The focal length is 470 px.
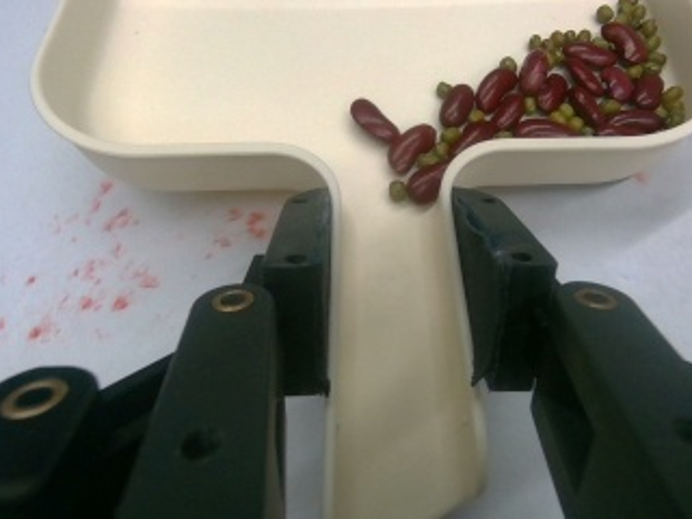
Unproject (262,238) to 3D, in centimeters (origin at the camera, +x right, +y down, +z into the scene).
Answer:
(-2.3, -0.6, 13.3)

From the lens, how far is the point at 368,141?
12.1cm

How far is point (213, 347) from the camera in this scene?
0.059 m

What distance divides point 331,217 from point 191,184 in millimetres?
40

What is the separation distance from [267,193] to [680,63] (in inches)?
4.49

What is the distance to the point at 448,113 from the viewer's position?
4.58 inches

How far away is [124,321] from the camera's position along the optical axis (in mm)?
131

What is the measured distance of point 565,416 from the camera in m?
0.063

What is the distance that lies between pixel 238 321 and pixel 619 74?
0.361 ft

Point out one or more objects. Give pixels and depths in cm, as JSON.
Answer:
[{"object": "beans", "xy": [543, 87], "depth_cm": 11.8}]

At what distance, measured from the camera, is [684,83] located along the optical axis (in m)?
0.110

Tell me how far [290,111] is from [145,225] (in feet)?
0.182

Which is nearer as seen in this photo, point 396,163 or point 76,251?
point 396,163

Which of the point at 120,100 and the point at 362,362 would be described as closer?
the point at 362,362

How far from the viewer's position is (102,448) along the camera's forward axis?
2.12 inches

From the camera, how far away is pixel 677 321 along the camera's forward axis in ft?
0.351

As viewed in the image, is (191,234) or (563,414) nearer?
(563,414)

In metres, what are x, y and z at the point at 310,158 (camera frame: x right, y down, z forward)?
(-0.007, -0.021, 0.097)
